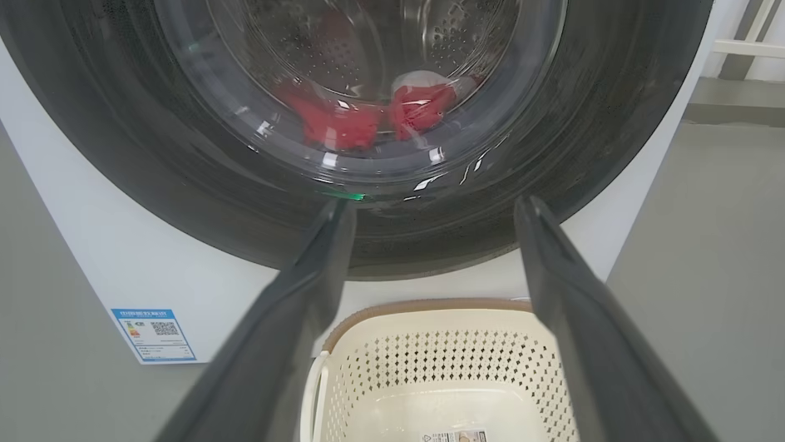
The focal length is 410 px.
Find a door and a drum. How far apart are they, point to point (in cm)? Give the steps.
Door: pixel (617, 62), depth: about 31.5 cm
Drum: pixel (346, 42), depth: about 39.6 cm
Difference across the image: about 23.4 cm
Depth difference = 39.6 - 31.5 = 8.1 cm
Straight-line distance = sqrt(difference across the image^2 + depth difference^2) = sqrt(23.4^2 + 8.1^2) = 24.8 cm
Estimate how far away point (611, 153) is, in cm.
35.1
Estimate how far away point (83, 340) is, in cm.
57.7
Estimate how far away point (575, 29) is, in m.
0.31
